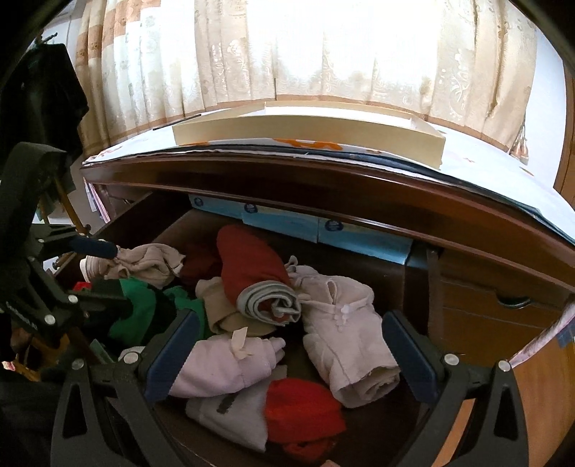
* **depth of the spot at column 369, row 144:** 6 in
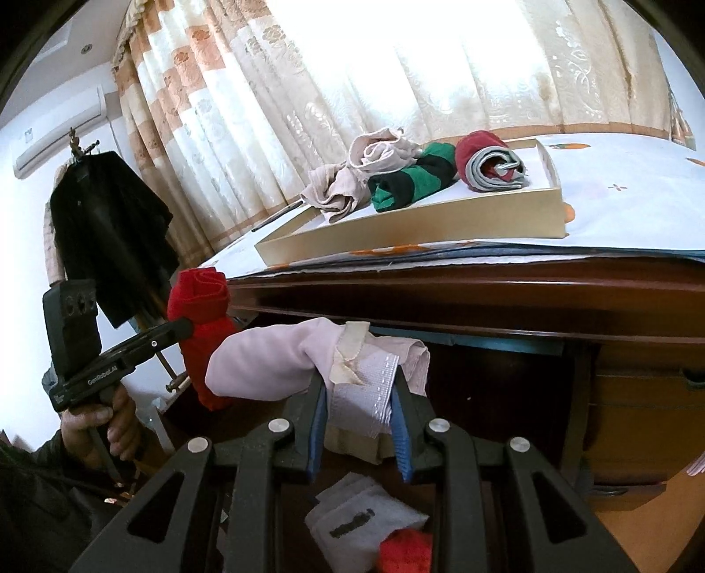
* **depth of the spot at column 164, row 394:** 55 in
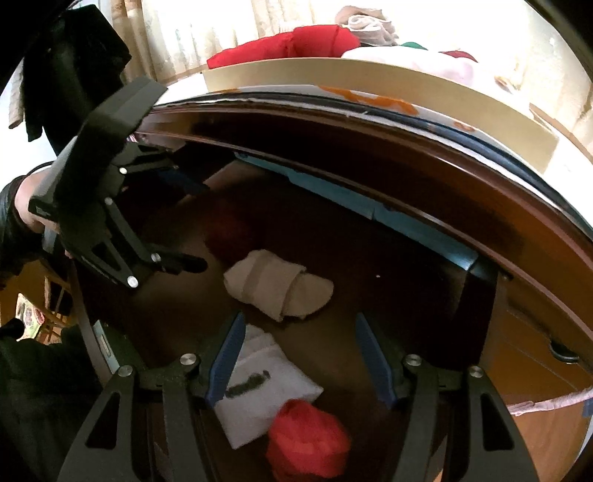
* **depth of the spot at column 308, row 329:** 7 in
